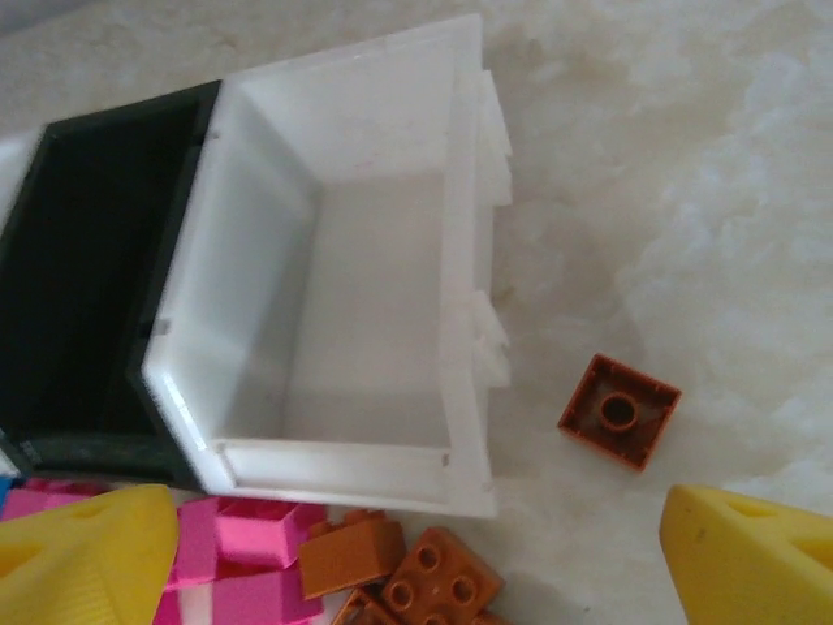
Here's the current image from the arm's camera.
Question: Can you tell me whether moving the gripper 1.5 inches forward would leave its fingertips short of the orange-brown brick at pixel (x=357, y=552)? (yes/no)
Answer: Yes.

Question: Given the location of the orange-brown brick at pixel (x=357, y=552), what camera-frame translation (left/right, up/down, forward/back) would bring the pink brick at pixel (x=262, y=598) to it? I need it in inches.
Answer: Right by 1.4 inches, then up by 0.8 inches, then back by 0.2 inches.

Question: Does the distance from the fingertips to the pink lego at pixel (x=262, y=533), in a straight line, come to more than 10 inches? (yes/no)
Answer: No.

